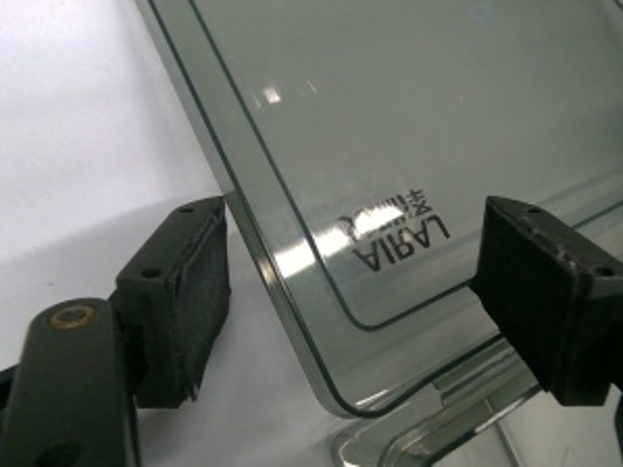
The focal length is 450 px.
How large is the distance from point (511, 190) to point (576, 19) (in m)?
0.095

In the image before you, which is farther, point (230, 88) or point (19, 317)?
point (230, 88)

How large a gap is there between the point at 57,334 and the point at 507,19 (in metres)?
0.177

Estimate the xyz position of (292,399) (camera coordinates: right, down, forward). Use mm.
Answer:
(-4, 39, 107)

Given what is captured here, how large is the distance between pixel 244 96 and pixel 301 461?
0.304ft

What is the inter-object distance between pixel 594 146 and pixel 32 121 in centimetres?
17.8

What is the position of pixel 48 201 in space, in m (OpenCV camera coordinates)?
(-0.058, -0.007, 0.102)

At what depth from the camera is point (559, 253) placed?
7.7cm

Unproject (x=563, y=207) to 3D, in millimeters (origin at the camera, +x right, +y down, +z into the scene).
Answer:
(83, -9, 146)

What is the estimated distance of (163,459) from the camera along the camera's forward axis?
0.095 meters

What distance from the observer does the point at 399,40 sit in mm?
147

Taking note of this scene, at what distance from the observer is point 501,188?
0.141 meters

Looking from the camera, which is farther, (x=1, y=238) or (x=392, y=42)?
(x=392, y=42)

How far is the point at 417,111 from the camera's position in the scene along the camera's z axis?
14.1cm

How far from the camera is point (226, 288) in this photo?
0.344ft

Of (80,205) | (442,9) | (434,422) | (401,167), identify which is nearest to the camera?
(434,422)

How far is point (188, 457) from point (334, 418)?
34 millimetres

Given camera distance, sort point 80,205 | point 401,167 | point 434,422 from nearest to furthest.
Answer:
point 434,422 → point 80,205 → point 401,167

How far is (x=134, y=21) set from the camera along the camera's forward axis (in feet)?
0.396

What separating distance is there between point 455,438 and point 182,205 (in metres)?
0.075

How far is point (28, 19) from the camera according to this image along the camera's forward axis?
0.111 meters

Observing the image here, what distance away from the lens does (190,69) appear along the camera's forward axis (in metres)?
0.118

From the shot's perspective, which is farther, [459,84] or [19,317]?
[459,84]
